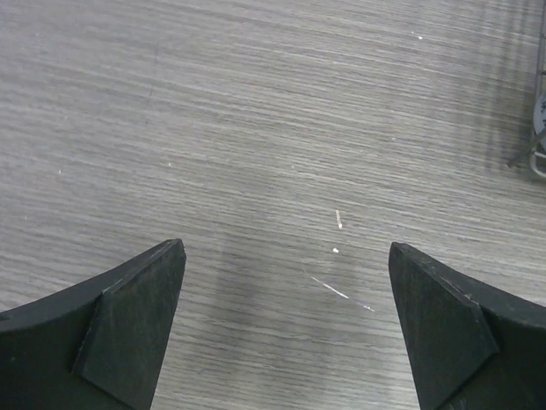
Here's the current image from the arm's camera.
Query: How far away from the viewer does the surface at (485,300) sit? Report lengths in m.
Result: 0.086 m from the camera.
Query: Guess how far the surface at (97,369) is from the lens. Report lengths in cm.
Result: The depth is 8.6 cm.
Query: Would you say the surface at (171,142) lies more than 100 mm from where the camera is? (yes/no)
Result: Yes
